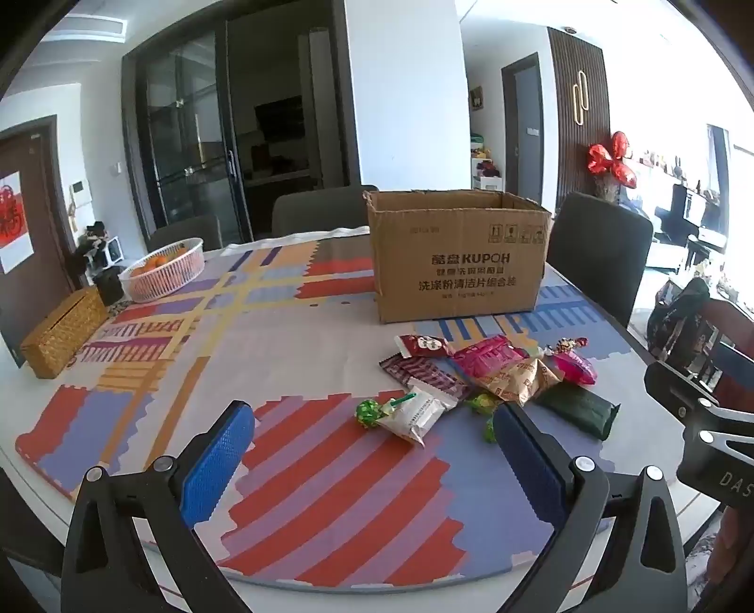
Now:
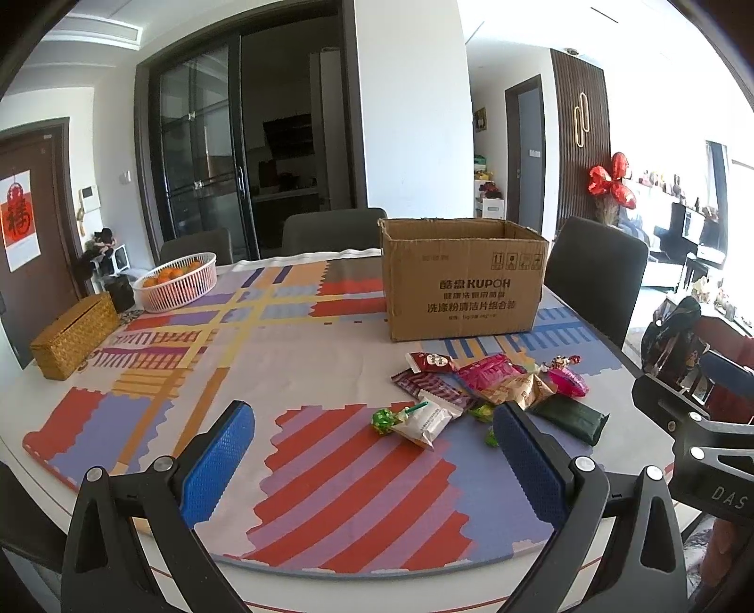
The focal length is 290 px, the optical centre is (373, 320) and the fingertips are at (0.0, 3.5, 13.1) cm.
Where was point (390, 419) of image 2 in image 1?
[375, 412]
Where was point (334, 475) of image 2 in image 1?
[313, 475]
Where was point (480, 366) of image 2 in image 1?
[477, 350]
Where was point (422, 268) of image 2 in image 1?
[411, 242]
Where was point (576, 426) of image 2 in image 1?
[584, 417]
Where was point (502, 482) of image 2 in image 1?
[500, 482]
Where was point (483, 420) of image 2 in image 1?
[480, 411]
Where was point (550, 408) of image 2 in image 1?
[555, 397]
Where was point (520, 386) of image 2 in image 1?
[522, 373]
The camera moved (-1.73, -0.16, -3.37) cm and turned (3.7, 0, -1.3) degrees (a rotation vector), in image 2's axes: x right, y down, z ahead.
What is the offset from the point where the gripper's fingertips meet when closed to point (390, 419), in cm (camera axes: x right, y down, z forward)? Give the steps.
Same point in image 1: (375, 412)
Lens distortion: too large to triangulate
Estimated depth ≈ 27.2 cm
Right of the camera ≈ 1.7 cm
Down from the camera ≈ 9.7 cm
Offset = (right, down, depth) - fingertips = (1.7, 9.7, 27.2) - (0.0, 3.5, 13.1) = (1.7, 6.2, 14.1) cm
Is that point where the fingertips would close? no
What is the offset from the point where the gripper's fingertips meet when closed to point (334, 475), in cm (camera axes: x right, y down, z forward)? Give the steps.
Same point in image 1: (313, 475)
Lens distortion: too large to triangulate
Estimated depth ≈ 23.9 cm
Right of the camera ≈ -3.6 cm
Down from the camera ≈ 14.3 cm
Offset = (right, down, depth) - fingertips = (-3.6, 14.3, 23.9) - (0.0, 3.5, 13.1) = (-3.6, 10.8, 10.8) cm
Is that point where the fingertips would close? no
